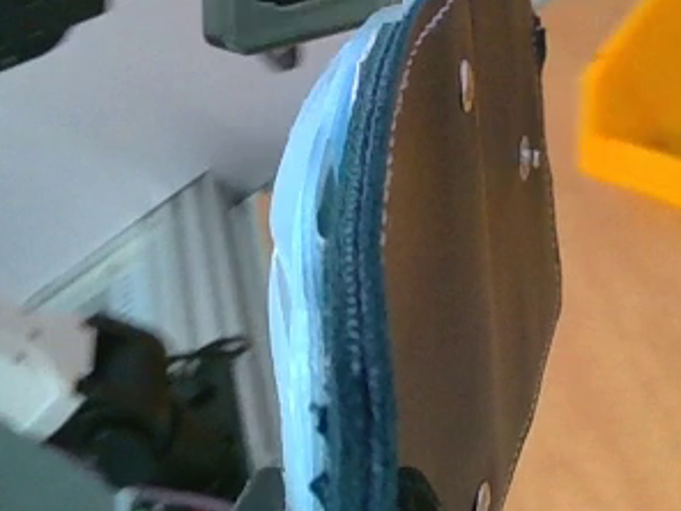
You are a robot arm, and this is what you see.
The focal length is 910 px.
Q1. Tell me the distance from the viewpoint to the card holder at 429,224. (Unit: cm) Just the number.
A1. 10.6

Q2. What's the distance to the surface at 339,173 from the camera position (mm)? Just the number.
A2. 84

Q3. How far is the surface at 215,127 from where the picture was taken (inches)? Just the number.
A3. 33.1

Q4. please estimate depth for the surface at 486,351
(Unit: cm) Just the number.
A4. 13.3

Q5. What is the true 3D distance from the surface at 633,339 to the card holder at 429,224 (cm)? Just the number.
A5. 45.7

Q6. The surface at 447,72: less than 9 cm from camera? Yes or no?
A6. No

